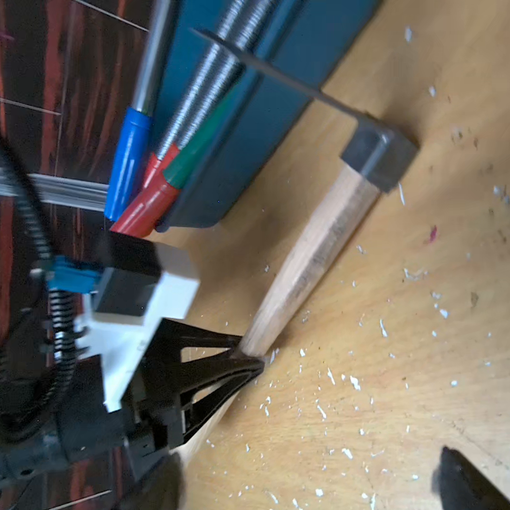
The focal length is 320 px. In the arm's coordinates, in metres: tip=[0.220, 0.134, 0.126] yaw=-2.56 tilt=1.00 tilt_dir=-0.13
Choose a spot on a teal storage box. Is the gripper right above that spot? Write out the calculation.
Teal storage box: pixel (284, 100)
Spot straight below the gripper: (472, 408)
Error right in the image ≈ -0.119 m
Error up in the image ≈ 0.210 m
Image right, in the arm's axes = (cos(yaw), sin(yaw)) = (cos(-2.56), sin(-2.56)) = (-0.836, -0.549)
Image up, in the arm's axes = (-sin(yaw), cos(yaw)) = (0.549, -0.836)
Move = error right · image right + error up · image up = -0.119 · (-0.836, -0.549) + 0.210 · (0.549, -0.836) = (0.215, -0.110) m
Target = tip + move = (0.220, 0.134) + (0.215, -0.110) = (0.435, 0.024) m
Length of the move = √(0.215² + (-0.110)²) = 0.242 m
Lined up (within 0.02 m)? 0.242 ≥ 0.02, so no
